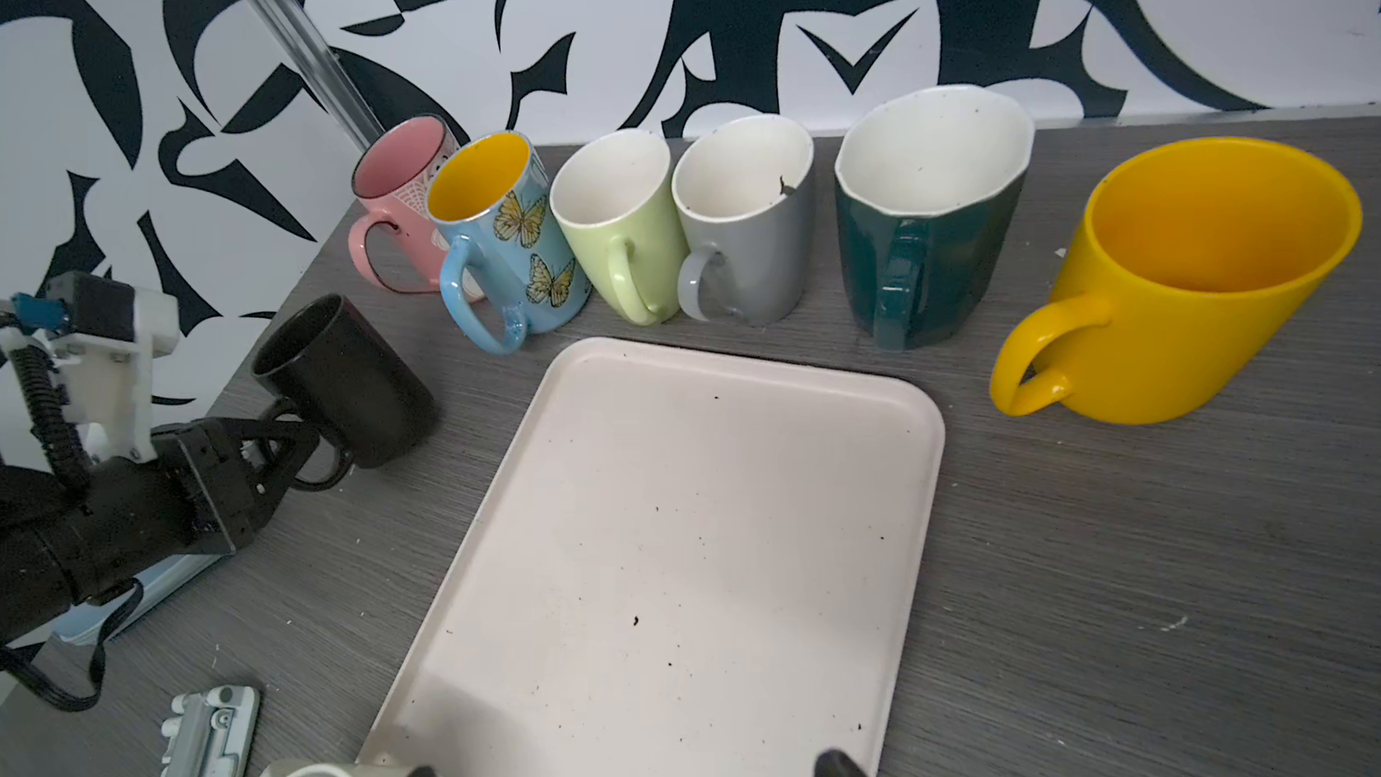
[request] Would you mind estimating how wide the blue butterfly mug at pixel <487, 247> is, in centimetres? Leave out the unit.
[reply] 8
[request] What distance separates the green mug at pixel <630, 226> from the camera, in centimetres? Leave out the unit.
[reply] 34
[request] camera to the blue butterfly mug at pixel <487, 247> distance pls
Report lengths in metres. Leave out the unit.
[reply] 0.38
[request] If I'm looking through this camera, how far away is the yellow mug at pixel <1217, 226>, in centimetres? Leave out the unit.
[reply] 24
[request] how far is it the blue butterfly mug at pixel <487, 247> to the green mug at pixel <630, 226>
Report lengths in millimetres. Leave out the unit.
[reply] 107
